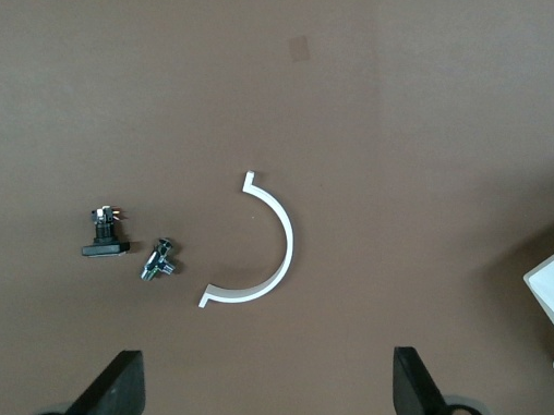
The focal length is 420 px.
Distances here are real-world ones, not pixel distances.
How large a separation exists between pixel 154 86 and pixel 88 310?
12.71 inches

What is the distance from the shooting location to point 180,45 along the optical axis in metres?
0.528

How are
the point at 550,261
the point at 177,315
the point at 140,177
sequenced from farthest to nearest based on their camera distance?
1. the point at 177,315
2. the point at 140,177
3. the point at 550,261

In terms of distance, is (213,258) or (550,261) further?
(213,258)

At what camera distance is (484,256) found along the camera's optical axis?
566 millimetres

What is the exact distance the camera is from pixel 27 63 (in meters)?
0.540

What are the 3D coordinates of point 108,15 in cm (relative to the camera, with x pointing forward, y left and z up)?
(52.5, 20.8, 23.8)

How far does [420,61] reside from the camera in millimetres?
520

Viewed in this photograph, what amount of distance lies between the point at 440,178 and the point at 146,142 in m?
0.387

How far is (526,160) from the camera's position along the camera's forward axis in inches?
21.19

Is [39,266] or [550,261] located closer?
[550,261]

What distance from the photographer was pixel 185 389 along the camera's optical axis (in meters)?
0.622

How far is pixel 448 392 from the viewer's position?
608mm

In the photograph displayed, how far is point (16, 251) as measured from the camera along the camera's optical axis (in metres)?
0.590

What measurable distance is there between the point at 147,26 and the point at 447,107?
392 mm

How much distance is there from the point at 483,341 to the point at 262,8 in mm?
544

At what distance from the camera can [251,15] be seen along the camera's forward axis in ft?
1.699

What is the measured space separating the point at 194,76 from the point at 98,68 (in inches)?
4.78

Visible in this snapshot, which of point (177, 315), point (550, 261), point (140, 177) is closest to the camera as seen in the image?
point (550, 261)

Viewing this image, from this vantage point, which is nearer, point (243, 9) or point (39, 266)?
point (243, 9)

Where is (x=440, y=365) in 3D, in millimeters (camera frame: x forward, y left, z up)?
(600, -235, -228)

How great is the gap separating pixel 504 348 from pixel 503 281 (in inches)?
3.99

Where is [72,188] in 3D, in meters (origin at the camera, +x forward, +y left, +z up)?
(0.570, 0.270, 0.025)
